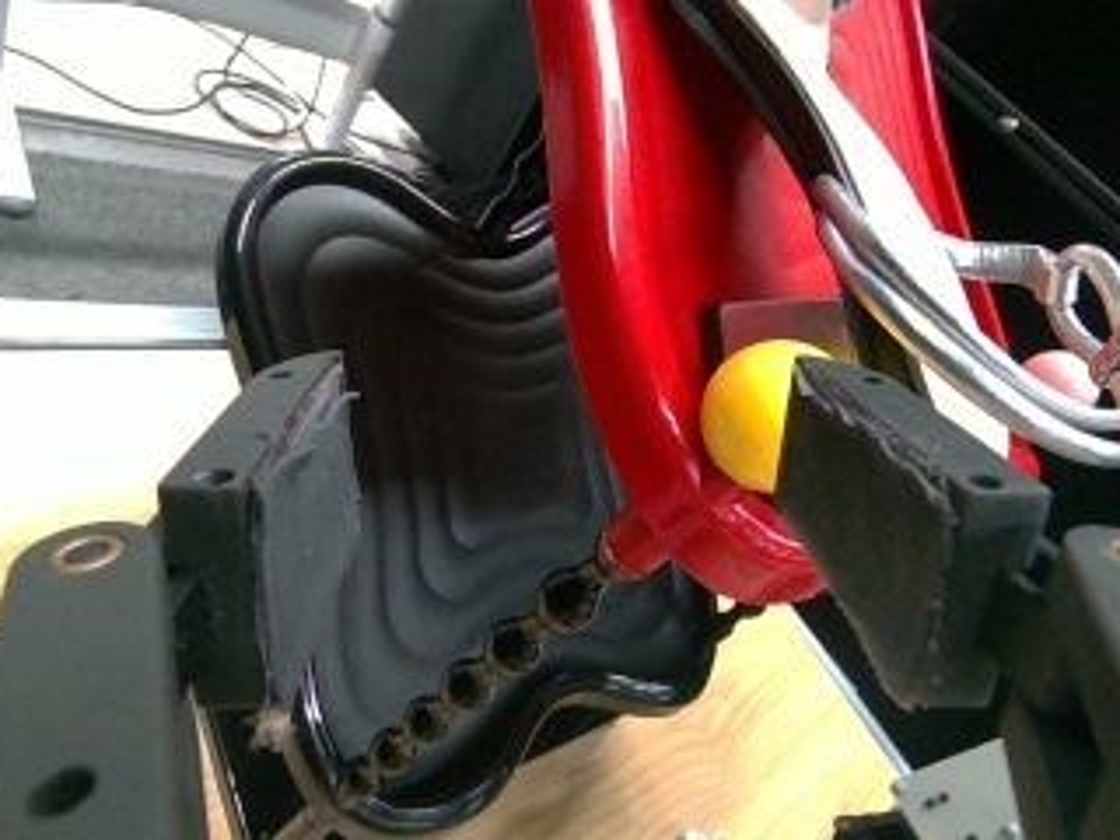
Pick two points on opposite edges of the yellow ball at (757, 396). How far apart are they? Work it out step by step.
Actual span ≈ 3.0 cm
Endpoints: (726, 473), (780, 340)
Apparent span = √((780 - 726)² + (473 - 340)²) = 144 px
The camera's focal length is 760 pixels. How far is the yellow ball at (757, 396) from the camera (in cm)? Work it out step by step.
Depth = focal length · actual span / apparent span = 760 · 3.0 / 144 = 15.8 cm
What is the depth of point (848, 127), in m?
0.182
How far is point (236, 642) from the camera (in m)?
0.076
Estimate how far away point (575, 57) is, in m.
0.182
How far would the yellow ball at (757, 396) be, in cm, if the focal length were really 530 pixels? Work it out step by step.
Depth = focal length · actual span / apparent span = 530 · 3.0 / 144 = 11.0 cm
